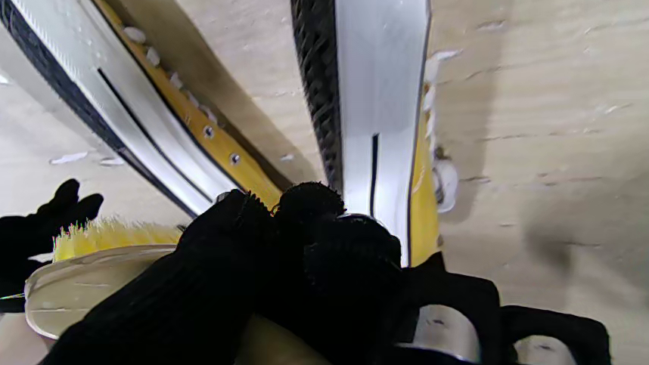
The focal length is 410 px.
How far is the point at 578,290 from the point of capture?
1.051ft

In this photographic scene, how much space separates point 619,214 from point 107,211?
51.7 cm

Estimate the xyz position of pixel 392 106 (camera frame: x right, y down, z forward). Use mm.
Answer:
(23, -26, 147)

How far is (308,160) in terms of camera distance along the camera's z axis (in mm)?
307

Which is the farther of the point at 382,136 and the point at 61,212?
the point at 61,212

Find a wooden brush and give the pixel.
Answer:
(92, 272)

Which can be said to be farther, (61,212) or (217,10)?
(61,212)

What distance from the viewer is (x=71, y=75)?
0.214 m

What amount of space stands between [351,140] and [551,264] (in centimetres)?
23.4

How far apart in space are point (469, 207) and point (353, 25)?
7.61 inches

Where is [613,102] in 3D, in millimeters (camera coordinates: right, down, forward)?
(135, -37, 200)

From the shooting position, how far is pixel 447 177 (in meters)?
0.246

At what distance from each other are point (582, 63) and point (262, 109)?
180 millimetres

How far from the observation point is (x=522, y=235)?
293 mm

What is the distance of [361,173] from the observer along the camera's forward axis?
16.9cm

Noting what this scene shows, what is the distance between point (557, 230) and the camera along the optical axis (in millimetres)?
277

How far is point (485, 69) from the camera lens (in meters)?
0.209

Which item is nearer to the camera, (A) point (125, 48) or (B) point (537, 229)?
(A) point (125, 48)
